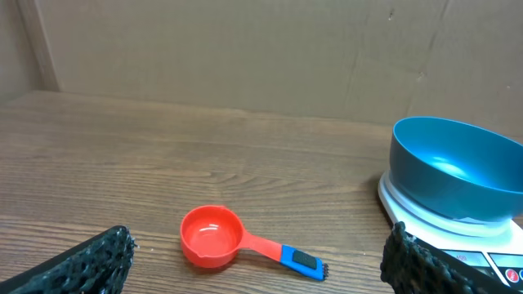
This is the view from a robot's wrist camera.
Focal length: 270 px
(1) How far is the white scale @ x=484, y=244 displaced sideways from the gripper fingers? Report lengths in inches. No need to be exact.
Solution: Right: 10 inches.
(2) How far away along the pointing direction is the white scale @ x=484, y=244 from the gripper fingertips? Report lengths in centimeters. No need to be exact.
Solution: 14 centimeters.
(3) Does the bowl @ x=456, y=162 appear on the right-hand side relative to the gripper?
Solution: Yes.
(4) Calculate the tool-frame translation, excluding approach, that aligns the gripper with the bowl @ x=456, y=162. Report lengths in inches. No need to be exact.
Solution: Right: 11 inches and down: 5 inches.
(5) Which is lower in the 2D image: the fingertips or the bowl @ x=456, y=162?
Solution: The fingertips.
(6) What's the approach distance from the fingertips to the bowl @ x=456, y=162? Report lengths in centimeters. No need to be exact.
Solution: 26 centimeters.
